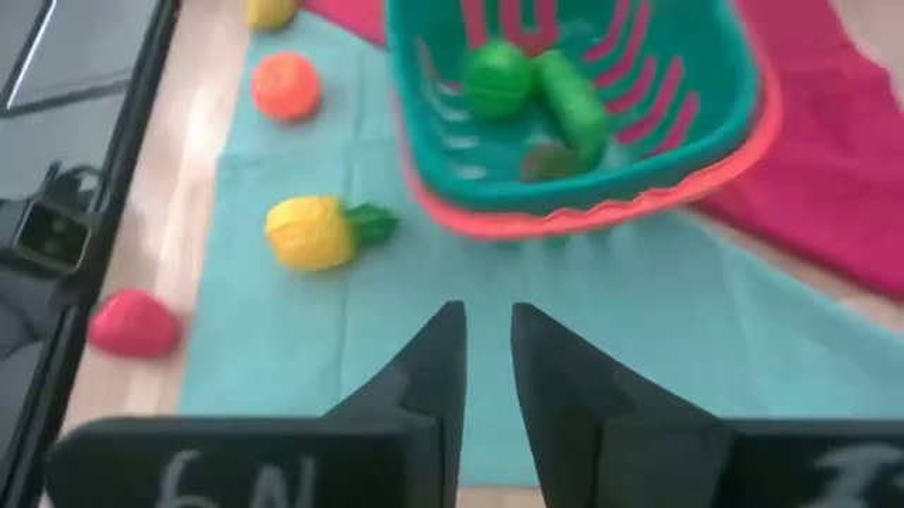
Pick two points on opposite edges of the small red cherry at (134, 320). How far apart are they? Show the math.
True size ≈ 4.4 cm
Edges: (134, 289), (134, 357)
Size in pixels = 357 − 289 = 68 px
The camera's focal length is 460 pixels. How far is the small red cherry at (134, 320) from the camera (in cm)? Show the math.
Depth = focal length × true size / size in pixels = 460 × 4.4 / 68 = 29.8 cm
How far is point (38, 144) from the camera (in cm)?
177.4
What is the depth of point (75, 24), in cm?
215.5
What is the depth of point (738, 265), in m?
0.256
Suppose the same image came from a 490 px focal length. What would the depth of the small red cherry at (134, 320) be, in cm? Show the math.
Depth = focal length × true size / size in pixels = 490 × 4.4 / 68 = 31.7 cm
